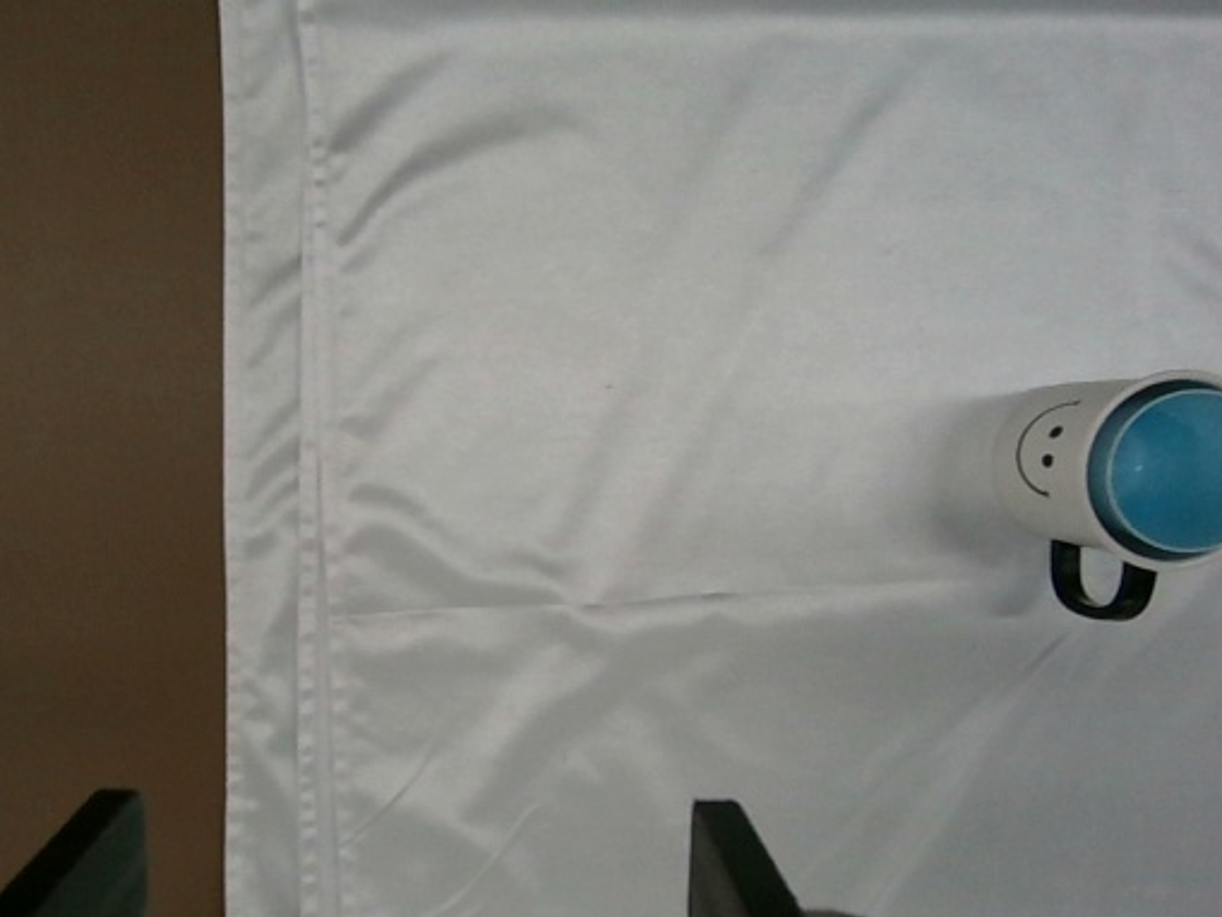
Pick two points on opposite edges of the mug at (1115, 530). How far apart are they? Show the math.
Real size ≈ 12.0 cm
Endpoints: (1115, 380), (1115, 618)
Size in pixels = 618 − 380 = 238 px
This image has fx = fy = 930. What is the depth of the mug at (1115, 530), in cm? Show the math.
Distance = focal length × real size ÷ size in pixels = 930 × 12.0 ÷ 238 = 46.9 cm
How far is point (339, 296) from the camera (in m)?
0.514
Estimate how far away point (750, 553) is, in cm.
52.5
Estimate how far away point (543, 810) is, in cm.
53.9
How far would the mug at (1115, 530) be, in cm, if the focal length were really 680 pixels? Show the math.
Distance = focal length × real size ÷ size in pixels = 680 × 12.0 ÷ 238 = 34.3 cm
